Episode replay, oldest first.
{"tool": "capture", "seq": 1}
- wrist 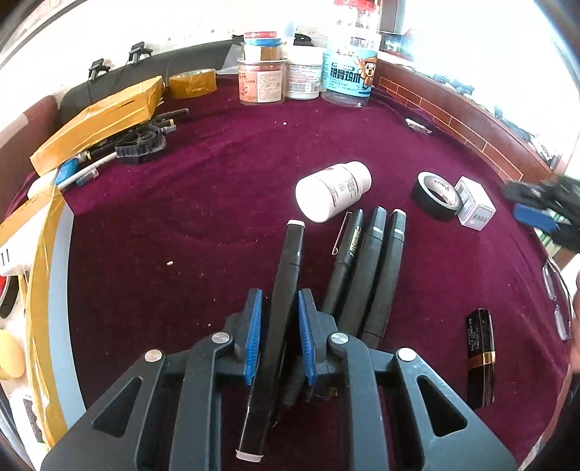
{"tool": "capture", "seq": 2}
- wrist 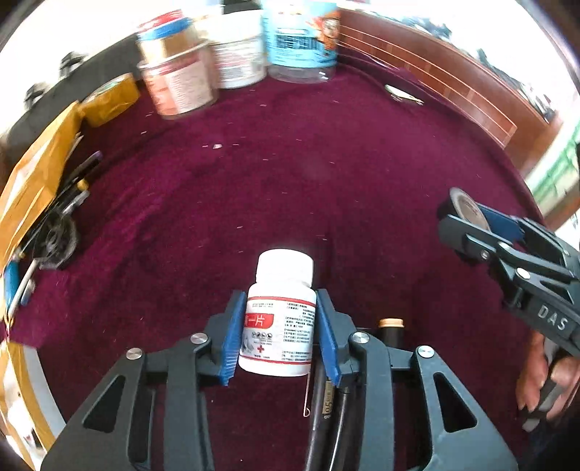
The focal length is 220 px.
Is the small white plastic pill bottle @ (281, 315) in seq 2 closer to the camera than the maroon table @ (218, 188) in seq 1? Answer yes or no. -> Yes
